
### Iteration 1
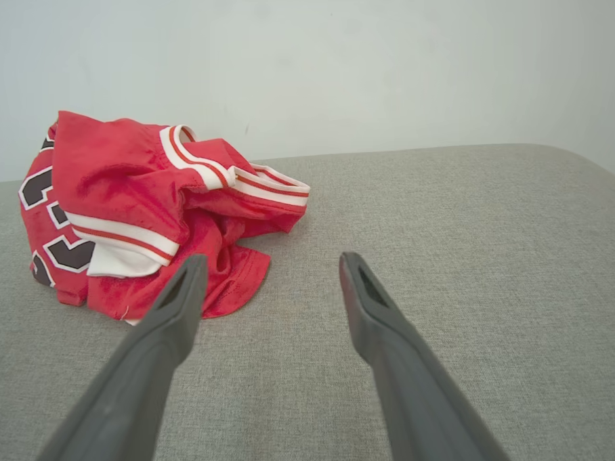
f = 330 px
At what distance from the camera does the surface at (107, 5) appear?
51.5 centimetres

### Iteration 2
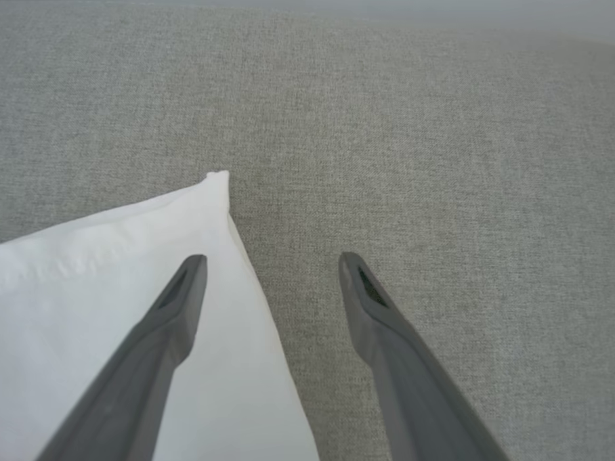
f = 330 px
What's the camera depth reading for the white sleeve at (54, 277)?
13.0 centimetres
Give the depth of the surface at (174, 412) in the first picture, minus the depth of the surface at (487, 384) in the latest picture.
4.0 centimetres
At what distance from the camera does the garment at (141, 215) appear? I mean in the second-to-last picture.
20.3 centimetres
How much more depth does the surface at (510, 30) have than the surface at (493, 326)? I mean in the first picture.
31.9 centimetres
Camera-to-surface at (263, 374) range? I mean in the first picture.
19.2 centimetres
